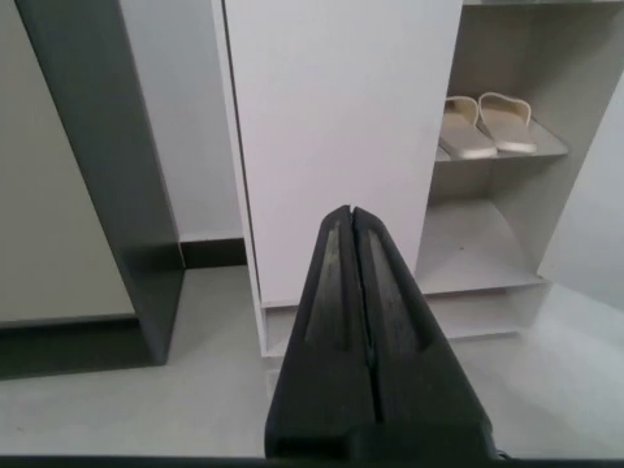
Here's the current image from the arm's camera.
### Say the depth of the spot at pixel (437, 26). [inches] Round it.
17 inches

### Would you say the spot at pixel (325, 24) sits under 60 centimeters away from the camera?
yes

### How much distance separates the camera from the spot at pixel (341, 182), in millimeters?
550 millimeters

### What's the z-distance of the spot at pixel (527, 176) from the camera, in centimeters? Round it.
73 centimeters

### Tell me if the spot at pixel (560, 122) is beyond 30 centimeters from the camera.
yes

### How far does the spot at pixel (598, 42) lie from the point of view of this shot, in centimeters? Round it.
55 centimeters

